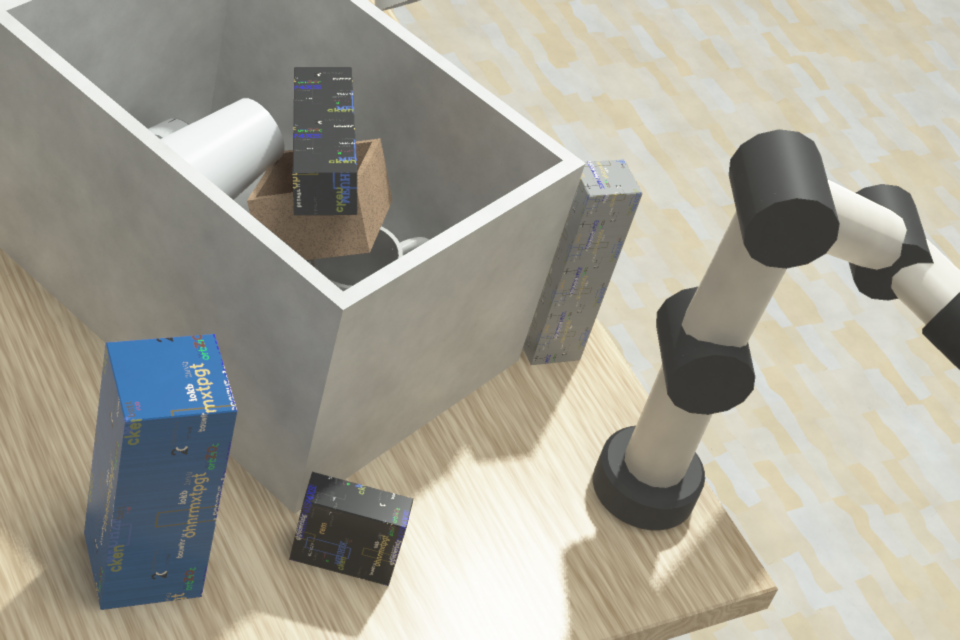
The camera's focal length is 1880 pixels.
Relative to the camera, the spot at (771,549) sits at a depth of 2.6 m.
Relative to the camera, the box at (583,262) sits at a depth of 1.5 m.
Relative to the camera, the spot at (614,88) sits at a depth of 3.2 m.
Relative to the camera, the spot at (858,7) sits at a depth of 3.6 m.
